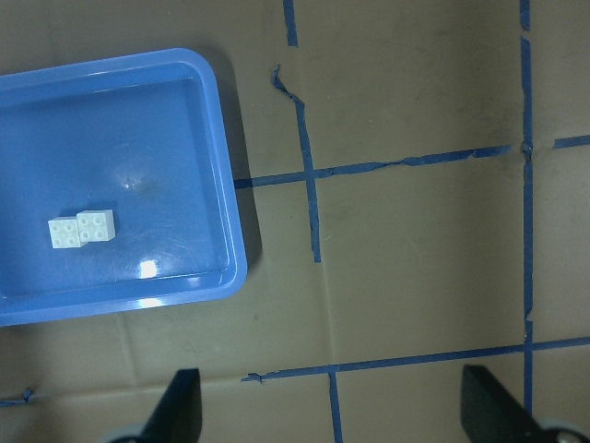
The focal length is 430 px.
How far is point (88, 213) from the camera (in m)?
0.468
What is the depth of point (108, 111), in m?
0.461
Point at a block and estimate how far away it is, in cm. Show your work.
Position in the image: (95, 223)
Edge pixels: (94, 211), (96, 241)
Size in pixels = sqrt((96 - 94)^2 + (241 - 211)^2) = 30 px
Actual size: about 3.4 cm
Distance = focal length * actual size / size in pixels = 430 * 3.4 / 30 = 48.7 cm
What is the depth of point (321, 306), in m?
0.504
